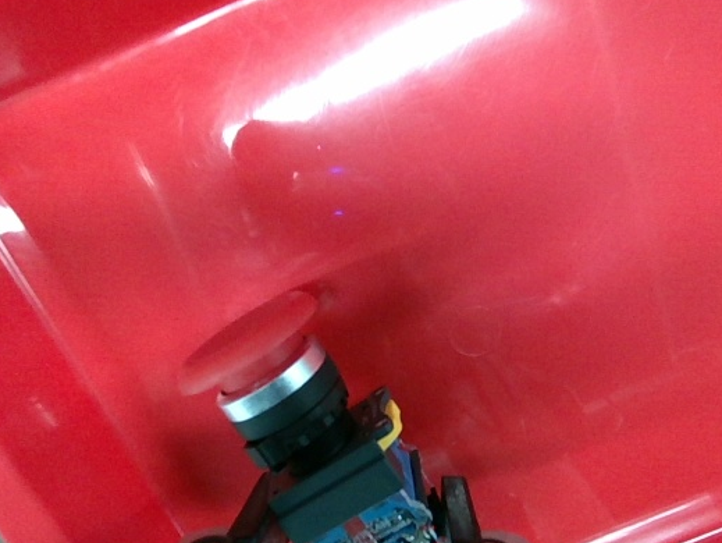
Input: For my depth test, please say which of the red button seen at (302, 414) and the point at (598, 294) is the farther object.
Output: The point at (598, 294).
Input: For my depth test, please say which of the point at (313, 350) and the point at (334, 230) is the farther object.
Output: The point at (334, 230).
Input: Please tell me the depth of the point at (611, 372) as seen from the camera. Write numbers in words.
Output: Sixteen centimetres.
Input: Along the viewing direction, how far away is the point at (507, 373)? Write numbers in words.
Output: Sixteen centimetres.
